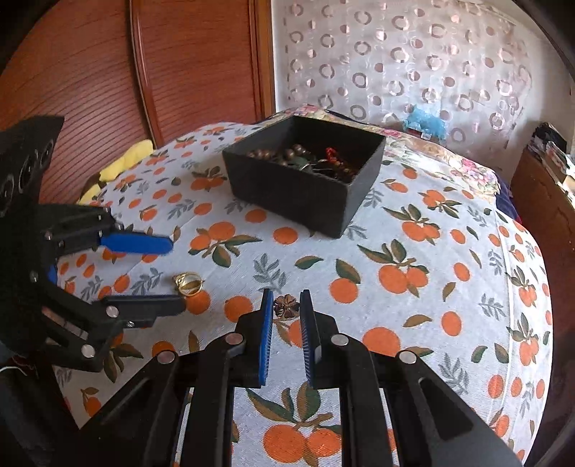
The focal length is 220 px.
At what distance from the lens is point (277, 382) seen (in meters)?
0.115

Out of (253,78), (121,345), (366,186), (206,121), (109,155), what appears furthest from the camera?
(253,78)

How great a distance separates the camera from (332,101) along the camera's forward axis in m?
1.756

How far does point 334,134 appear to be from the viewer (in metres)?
0.240

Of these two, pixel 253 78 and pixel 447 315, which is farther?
pixel 253 78

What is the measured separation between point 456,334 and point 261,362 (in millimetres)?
150

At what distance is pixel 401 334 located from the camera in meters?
0.129

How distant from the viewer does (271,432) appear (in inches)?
3.67

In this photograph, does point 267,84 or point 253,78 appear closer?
point 253,78

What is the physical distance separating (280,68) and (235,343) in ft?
7.970

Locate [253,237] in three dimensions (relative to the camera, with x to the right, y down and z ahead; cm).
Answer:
(-2.9, -0.4, 19.4)

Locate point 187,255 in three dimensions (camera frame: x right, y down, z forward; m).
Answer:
(-0.088, 0.011, 0.184)

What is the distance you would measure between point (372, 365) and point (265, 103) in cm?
149.5

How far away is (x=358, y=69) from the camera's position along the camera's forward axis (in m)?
1.399

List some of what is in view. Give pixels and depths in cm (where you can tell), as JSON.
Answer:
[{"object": "reddish wooden ribbed panel", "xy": [90, 72]}, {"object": "black rectangular open-topped box", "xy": [298, 190], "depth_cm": 17.4}, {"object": "small bronze-brown flower-shaped ornament", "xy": [286, 306], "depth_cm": 12.0}]

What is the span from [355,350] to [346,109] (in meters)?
2.177

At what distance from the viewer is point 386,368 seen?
65 millimetres

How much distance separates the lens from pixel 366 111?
5.444 feet
